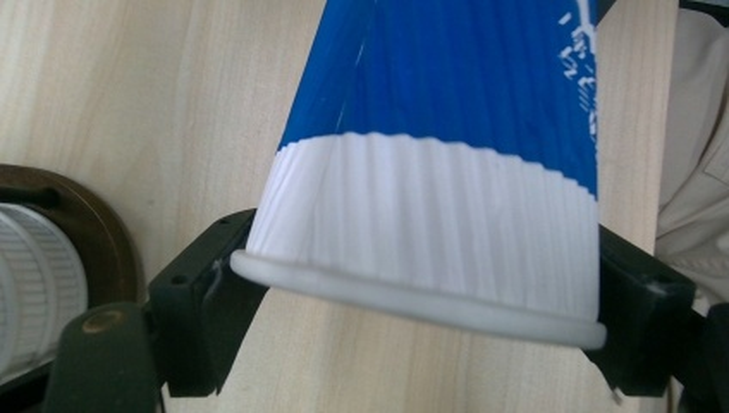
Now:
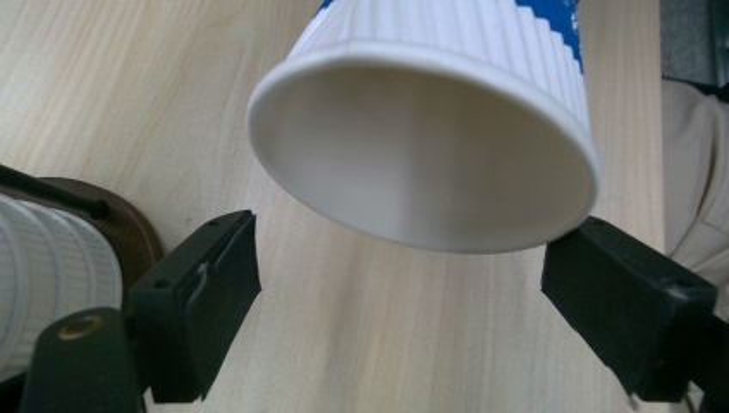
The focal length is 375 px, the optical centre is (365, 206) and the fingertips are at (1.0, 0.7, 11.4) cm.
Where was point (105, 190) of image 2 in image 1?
[55, 173]
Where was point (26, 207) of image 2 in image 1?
out of view
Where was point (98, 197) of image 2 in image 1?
[46, 184]
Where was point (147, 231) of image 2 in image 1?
[104, 218]
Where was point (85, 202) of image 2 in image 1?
[29, 193]
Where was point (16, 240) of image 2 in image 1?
out of view
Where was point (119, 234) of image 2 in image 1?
[75, 224]
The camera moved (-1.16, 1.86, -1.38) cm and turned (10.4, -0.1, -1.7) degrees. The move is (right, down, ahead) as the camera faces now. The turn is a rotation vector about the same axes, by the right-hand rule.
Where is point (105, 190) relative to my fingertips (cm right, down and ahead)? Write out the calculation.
Same point in image 1: (55, 173)
Lens distortion: small
Without the rotation = (55, 173) rotated by (-10.4, 0.1, 1.7) degrees = (57, 232)
Parallax in x = 57 - 105 = -48 px
Pixels from centre = 57 - 365 = -308 px
Depth = (focal length * move right - pixels from centre * move ahead) / parallax = (375 * (-1.16) - (-308) * (-1.38)) / (-48) = (-435 - 425.04) / (-48) = -860.04 / (-48) = 17.9 cm
Right of the camera = (x - centre x) * depth / focal length = (105 - 365) * 17.9 / 375 = -12.4 cm
Down from the camera = (y - centre y) * depth / focal length = (190 - 206) * 17.9 / 375 = -0.8 cm
Offset = (right, down, depth) - fingertips = (-12.4, -0.8, 17.9) - (1.0, 0.7, 11.4) = (-13.4, -1.5, 6.5) cm
Is that point where the fingertips would close? no
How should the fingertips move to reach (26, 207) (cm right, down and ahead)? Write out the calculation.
Same point in image 1: out of view, so can't triangulate
Estimated depth ≈ 13.2 cm
Right of the camera ≈ -12.1 cm
Down from the camera ≈ 0.0 cm
Offset = (right, down, depth) - fingertips = (-12.1, 0.0, 13.2) - (1.0, 0.7, 11.4) = (-13.1, -0.7, 1.8) cm
Is that point where the fingertips would close? no
